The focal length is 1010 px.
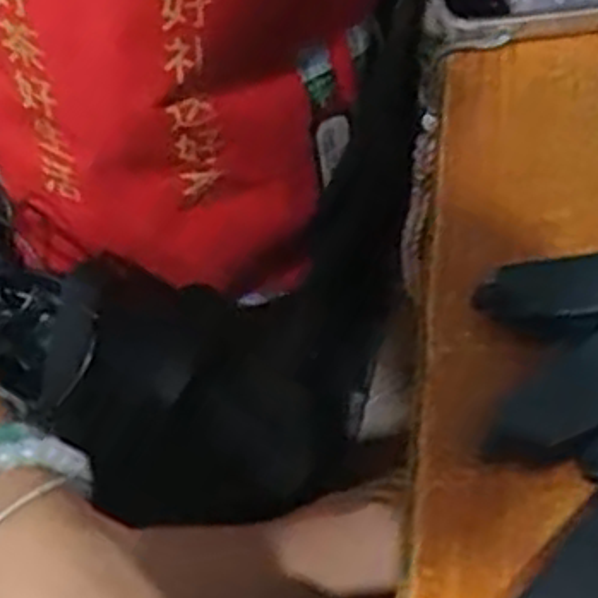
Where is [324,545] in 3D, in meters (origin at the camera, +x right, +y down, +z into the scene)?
(0.011, 0.105, 0.440)

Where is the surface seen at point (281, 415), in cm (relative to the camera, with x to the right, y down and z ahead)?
(-0.9, 6.7, 58.7)

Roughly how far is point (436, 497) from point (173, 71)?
1.184 ft

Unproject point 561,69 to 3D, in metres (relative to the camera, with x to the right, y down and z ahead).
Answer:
(0.096, -0.084, 0.360)

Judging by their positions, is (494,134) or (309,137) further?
(309,137)

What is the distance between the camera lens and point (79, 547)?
270mm

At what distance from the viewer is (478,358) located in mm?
278

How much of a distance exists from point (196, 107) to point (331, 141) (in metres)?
0.114

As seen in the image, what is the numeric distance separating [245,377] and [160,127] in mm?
152

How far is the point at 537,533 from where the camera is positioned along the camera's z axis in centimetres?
24.3

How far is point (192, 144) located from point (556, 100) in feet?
0.940

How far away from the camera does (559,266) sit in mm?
277

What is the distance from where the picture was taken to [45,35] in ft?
1.774

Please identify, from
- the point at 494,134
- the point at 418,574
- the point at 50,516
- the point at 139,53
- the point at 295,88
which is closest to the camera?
the point at 418,574

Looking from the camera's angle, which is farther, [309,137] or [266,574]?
[309,137]

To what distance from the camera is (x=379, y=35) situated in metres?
0.627

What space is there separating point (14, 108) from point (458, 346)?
0.405 meters

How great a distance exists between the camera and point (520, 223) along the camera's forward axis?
0.312 m

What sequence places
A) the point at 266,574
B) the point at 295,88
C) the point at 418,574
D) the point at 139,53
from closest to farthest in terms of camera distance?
the point at 418,574, the point at 266,574, the point at 139,53, the point at 295,88

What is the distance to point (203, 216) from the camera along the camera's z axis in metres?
0.636

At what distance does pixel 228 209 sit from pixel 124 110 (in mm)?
97

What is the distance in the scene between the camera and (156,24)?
52.9 centimetres

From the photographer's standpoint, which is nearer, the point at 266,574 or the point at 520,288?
the point at 520,288
